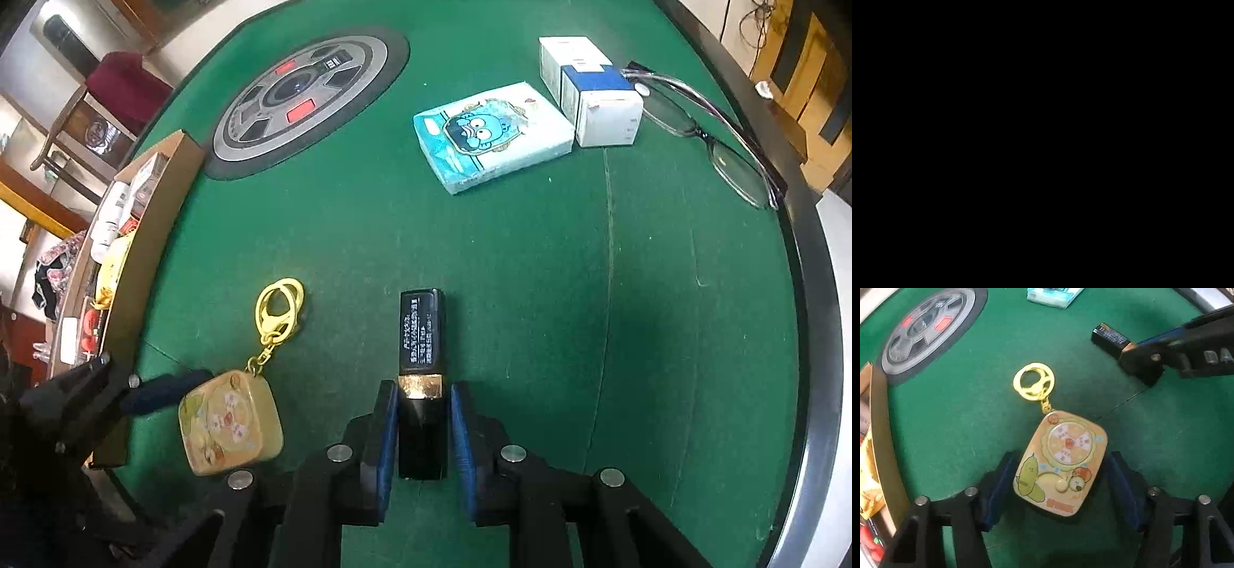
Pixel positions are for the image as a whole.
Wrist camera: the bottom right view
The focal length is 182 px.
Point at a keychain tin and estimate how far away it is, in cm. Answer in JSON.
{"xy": [1063, 465], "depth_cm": 9.5}
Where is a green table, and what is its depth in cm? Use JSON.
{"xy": [974, 415], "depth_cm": 12.7}
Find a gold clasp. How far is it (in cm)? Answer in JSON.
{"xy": [1034, 380], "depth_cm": 13.9}
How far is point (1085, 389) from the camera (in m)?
0.136
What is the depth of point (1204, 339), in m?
0.065
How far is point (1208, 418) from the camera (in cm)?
12.5
